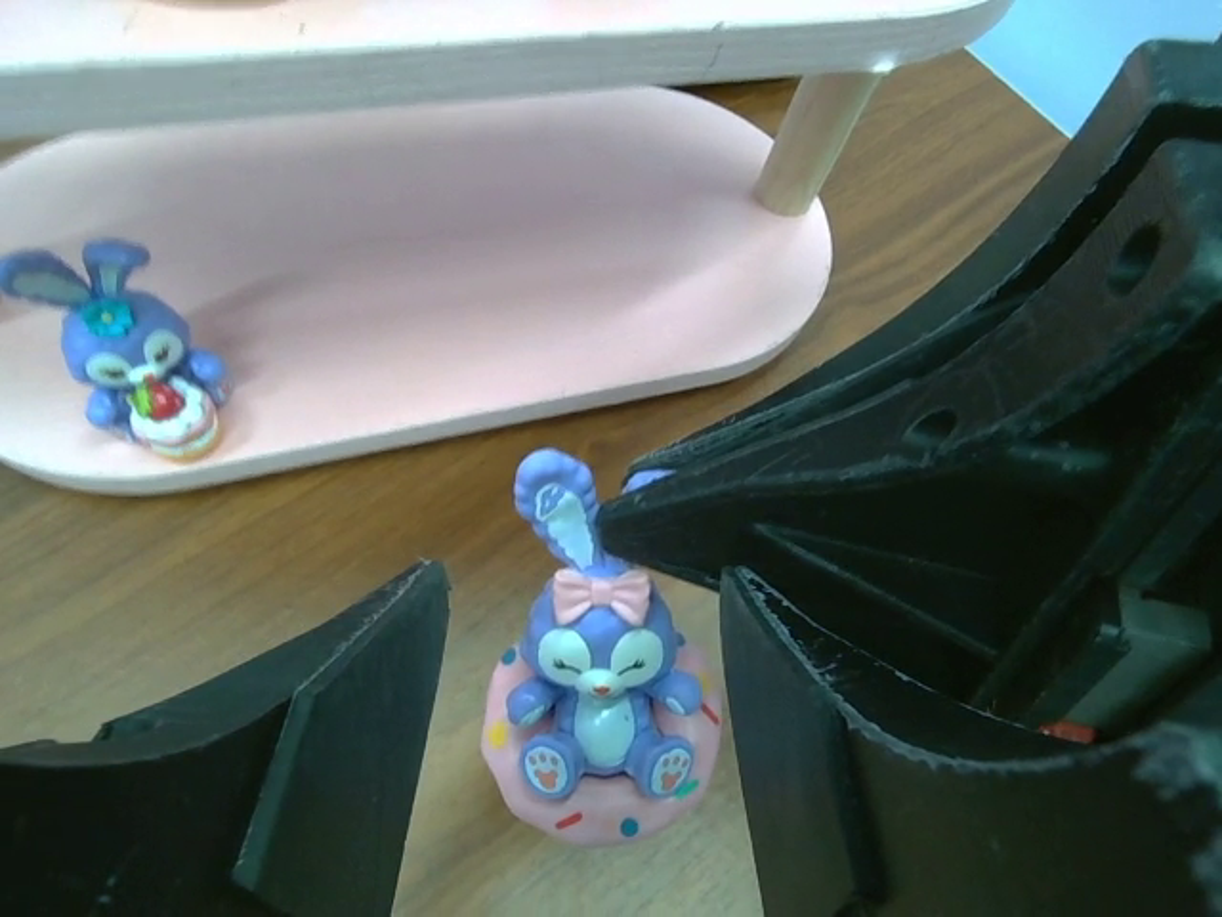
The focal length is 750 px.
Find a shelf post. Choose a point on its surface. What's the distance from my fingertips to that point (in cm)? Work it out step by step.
Where the fingertips would meet: pixel (582, 587), depth: about 14.8 cm
Shelf post: pixel (810, 138), depth: about 33.2 cm
Ahead = object depth - fingertip depth = 33.2 - 14.8 = 18.4 cm
Right of the fingertips: about 9.2 cm
Down from the fingertips: about -17.1 cm
Total distance = sqrt(ahead^2 + right^2 + down^2) = sqrt(18.4^2 + 9.2^2 + (-17.1)^2) = 26.8 cm
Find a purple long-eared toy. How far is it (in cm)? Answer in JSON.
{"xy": [602, 692], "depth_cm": 16.9}
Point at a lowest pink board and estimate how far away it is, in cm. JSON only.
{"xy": [480, 249], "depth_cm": 33.4}
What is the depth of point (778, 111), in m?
0.450
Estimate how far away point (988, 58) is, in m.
0.551
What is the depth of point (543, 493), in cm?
15.3
